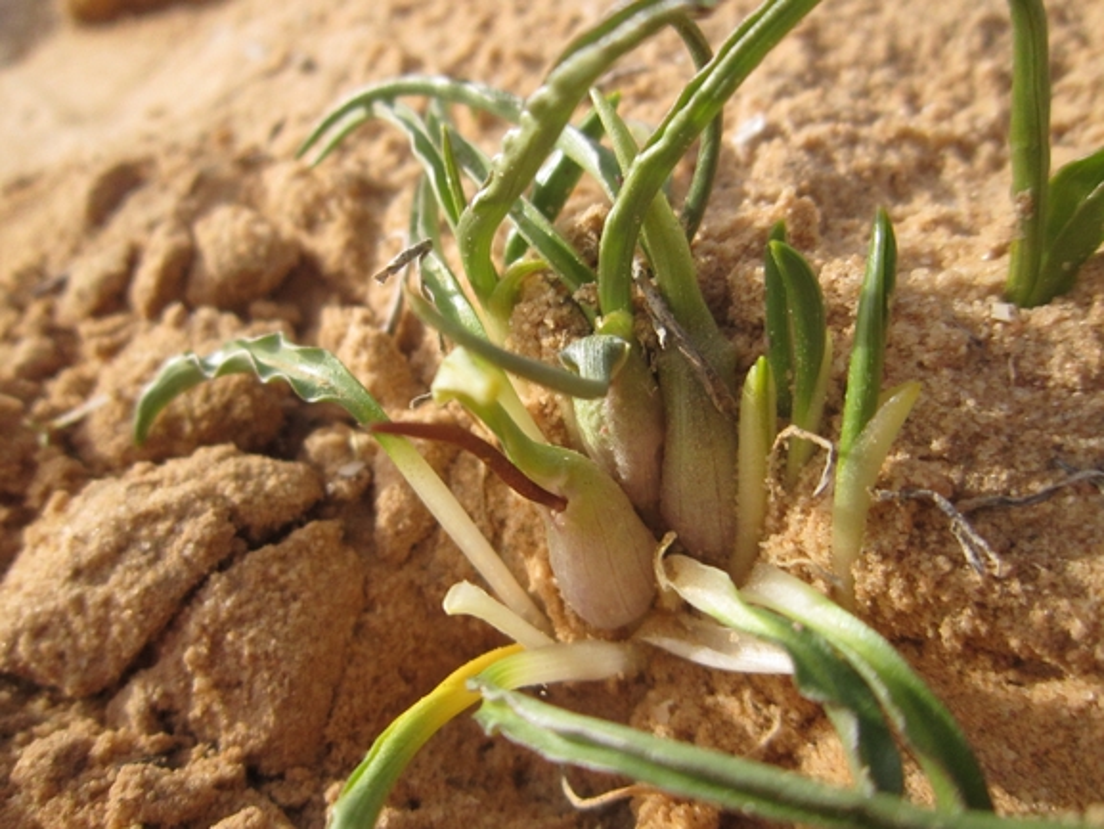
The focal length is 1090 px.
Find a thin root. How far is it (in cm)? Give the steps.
Pixel: (957, 527)
Edges: (875, 491), (1003, 567)
Apparent span = √((1003 − 875)² + (567 − 491)²) = 149 px
True span ≈ 1.6 cm
Depth = focal length × true span / apparent span = 1090 × 1.6 / 149 = 11.7 cm
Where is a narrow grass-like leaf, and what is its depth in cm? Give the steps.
Pixel: (716, 776)
Edges: (481, 718), (1083, 828)
Apparent span = √((1083 − 481)² + (828 − 718)²) = 612 px
True span ≈ 5.6 cm
Depth = focal length × true span / apparent span = 1090 × 5.6 / 612 = 10.0 cm
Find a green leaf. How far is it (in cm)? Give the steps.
Pixel: (364, 410)
Edges: (176, 357), (548, 625)
Apparent span = √((548 − 176)² + (625 − 357)²) = 458 px
True span ≈ 5.9 cm
Depth = focal length × true span / apparent span = 1090 × 5.9 / 458 = 14.0 cm
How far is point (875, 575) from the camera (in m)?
0.12
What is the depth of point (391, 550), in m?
0.15
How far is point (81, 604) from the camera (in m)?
0.14
